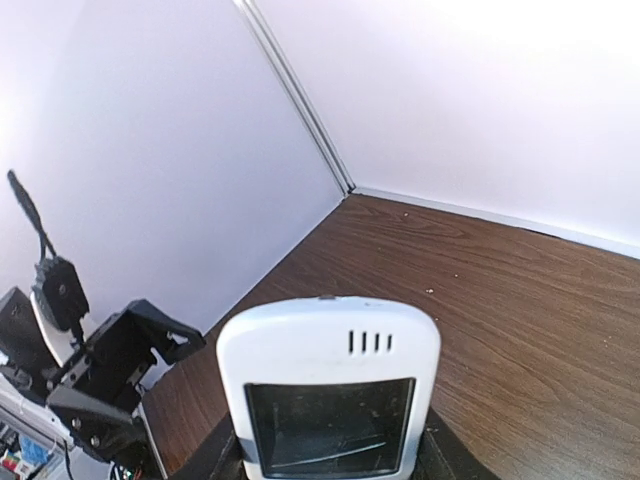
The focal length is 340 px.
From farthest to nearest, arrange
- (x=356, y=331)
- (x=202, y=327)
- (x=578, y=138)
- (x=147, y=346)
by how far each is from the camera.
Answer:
(x=202, y=327)
(x=578, y=138)
(x=147, y=346)
(x=356, y=331)

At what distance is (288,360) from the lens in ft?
0.208

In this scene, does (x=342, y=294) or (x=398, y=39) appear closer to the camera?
(x=398, y=39)

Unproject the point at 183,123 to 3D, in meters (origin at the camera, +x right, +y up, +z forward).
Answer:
(-0.287, 0.232, 0.622)

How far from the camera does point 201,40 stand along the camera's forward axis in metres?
0.598

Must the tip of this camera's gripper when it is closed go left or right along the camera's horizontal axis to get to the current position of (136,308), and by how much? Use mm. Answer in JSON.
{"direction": "left", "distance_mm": 161}

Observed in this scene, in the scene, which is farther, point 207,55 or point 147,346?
point 207,55

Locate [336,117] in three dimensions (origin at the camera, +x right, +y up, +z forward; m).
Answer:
(0.026, 0.276, 0.746)

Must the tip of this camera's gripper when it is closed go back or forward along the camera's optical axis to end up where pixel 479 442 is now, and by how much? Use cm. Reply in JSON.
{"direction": "forward", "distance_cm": 21.4}

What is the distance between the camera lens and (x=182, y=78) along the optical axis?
0.596m

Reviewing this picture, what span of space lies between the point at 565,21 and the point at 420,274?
0.433 metres

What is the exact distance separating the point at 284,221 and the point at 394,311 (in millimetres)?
766

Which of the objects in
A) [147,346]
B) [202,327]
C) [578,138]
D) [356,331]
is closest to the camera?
[356,331]

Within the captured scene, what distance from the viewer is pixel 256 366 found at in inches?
2.52

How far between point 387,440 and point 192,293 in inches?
28.07

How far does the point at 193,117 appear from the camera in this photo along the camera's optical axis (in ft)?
2.074

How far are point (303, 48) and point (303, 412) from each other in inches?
28.56

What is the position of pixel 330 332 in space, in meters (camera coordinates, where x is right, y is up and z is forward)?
(0.001, -0.018, 0.062)

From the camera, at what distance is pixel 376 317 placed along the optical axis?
6.2 cm

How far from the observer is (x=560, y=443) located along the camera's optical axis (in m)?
0.255

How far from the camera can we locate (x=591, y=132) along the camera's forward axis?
34.0 cm

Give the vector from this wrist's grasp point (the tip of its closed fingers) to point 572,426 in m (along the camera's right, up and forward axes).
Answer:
(0.269, -0.151, 0.169)

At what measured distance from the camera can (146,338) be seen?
261mm

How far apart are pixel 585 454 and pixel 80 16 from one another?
1.007 meters

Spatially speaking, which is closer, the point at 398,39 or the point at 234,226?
the point at 398,39

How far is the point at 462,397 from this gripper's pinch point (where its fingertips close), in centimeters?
34.3

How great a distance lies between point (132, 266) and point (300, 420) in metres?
0.671
